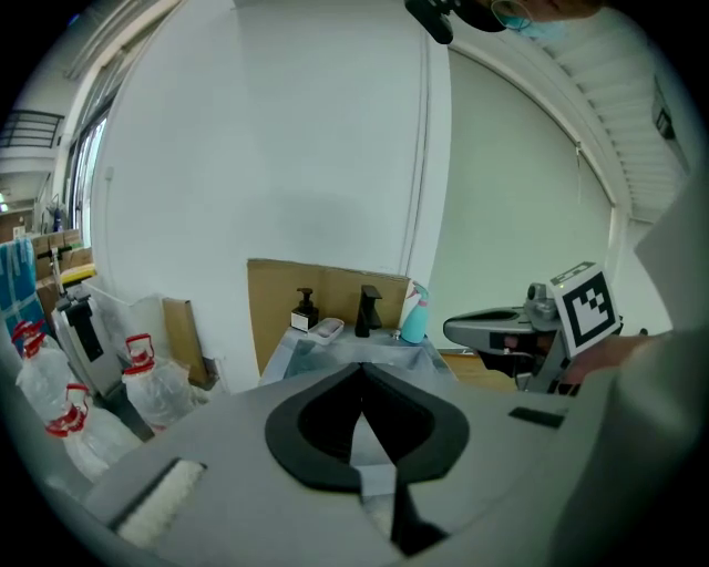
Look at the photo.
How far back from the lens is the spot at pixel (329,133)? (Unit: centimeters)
46.4 centimeters.

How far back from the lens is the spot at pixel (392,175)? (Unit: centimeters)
52.6 centimeters.

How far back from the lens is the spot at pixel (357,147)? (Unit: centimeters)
48.8 centimeters.

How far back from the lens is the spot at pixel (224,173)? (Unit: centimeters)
46.1 centimeters.

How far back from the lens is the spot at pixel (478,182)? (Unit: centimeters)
66.5 centimeters.

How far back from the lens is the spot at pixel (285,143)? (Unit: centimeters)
45.9 centimeters.

